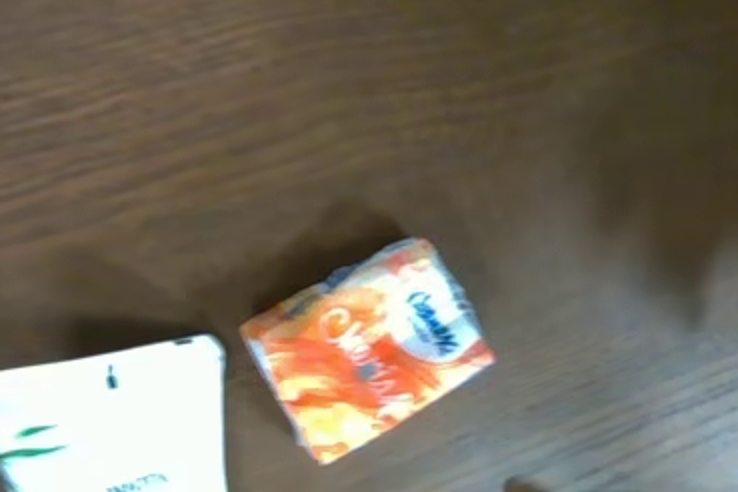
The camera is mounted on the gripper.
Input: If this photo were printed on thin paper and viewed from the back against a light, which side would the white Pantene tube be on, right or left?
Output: Right.
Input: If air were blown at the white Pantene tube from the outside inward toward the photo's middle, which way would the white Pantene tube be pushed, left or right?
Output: Right.
